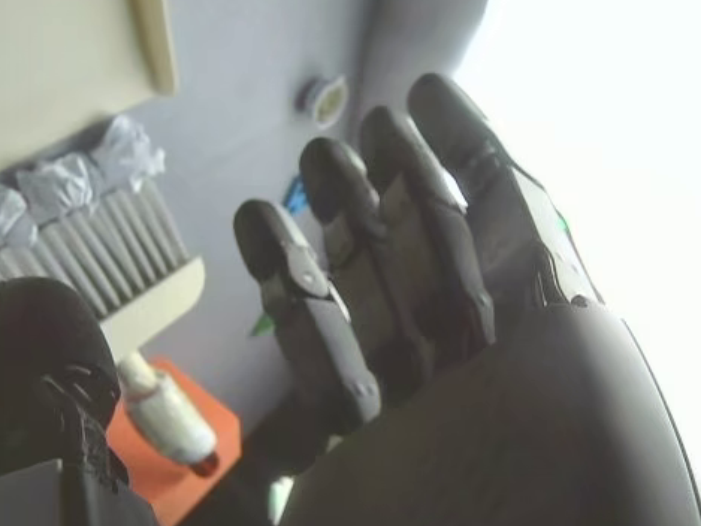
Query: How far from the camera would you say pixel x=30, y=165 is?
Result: The depth is 25.9 centimeters.
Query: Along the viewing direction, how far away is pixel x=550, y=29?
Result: Pixel x=550, y=29 sits about 36.6 centimeters away.
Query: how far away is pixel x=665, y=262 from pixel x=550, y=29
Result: roughly 23.7 centimeters
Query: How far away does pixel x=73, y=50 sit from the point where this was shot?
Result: The camera is 24.4 centimeters from pixel x=73, y=50.
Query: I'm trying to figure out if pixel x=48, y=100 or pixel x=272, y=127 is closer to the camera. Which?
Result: The closer one is pixel x=48, y=100.
